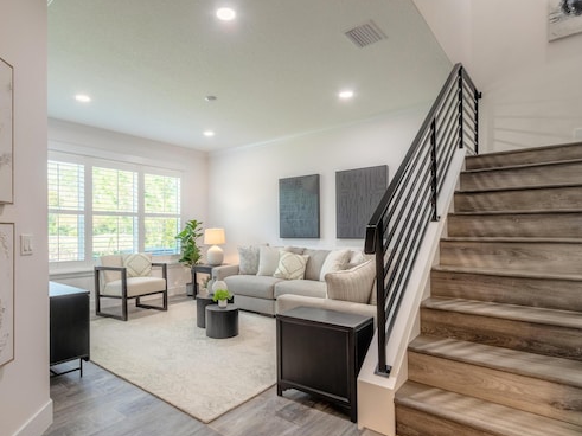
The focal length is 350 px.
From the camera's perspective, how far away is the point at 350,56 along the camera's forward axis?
123 inches

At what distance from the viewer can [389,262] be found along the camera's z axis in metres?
1.79

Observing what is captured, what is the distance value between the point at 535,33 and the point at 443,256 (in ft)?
10.00

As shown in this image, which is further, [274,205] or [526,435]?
[274,205]

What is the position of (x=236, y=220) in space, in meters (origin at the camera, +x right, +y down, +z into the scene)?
(-1.02, 0.06, 6.40)

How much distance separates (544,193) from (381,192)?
2331 millimetres

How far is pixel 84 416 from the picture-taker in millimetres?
2106

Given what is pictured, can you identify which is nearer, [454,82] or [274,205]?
[454,82]

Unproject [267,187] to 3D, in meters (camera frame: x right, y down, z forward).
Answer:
(-0.42, -0.51, 6.02)

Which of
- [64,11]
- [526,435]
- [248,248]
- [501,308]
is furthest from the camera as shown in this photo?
[248,248]

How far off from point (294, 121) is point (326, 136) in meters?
0.67

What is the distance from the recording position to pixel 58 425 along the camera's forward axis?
198 cm

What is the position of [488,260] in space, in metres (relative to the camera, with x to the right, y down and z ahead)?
(1.20, 0.26, 2.24)

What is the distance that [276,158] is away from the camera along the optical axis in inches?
233

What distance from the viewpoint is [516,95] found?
13.0ft

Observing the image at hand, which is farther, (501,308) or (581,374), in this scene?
(501,308)

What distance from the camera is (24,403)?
68.9 inches

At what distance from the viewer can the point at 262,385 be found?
259 centimetres

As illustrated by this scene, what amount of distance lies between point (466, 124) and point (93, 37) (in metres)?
3.50

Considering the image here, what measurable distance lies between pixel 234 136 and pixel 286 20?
10.6 ft

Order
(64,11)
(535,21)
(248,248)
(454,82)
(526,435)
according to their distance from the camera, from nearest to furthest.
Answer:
(526,435) < (64,11) < (454,82) < (535,21) < (248,248)

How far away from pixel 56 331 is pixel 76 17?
7.40 ft

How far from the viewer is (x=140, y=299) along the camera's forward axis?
17.6ft
